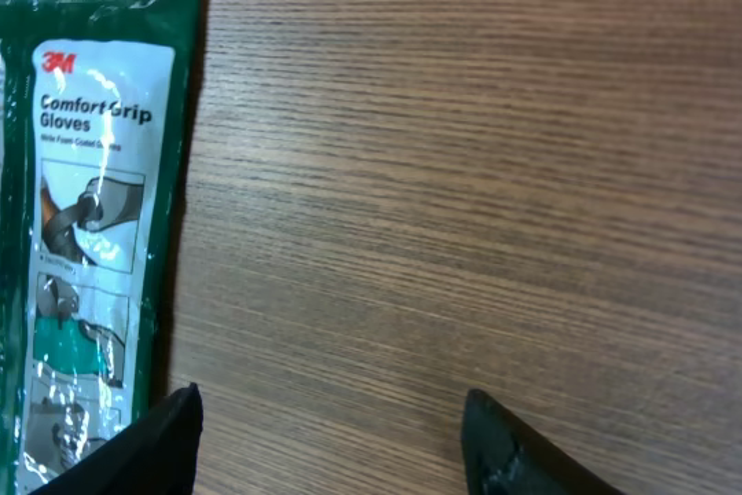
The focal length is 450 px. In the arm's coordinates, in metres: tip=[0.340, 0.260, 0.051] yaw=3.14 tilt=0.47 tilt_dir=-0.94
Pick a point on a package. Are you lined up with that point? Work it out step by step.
Package: at (46, 234)
Spot straight below the gripper: (384, 338)
Error right in the image ≈ -0.138 m
Error up in the image ≈ 0.035 m
Image right, in the arm's axes = (cos(yaw), sin(yaw)) = (cos(3.14), sin(3.14)) = (-1.000, 0.002)
Image up, in the arm's axes = (-sin(yaw), cos(yaw)) = (-0.002, -1.000)
Move = error right × image right + error up × image up = -0.138 × (-1.000, 0.002) + 0.035 × (-0.002, -1.000) = (0.138, -0.035) m
New position = tip + move = (0.340, 0.260) + (0.138, -0.035) = (0.478, 0.225) m
Distance to move = √(0.138² + (-0.035)²) = 0.142 m
Lined up (within 0.02 m)? 0.142 ≥ 0.02, so no
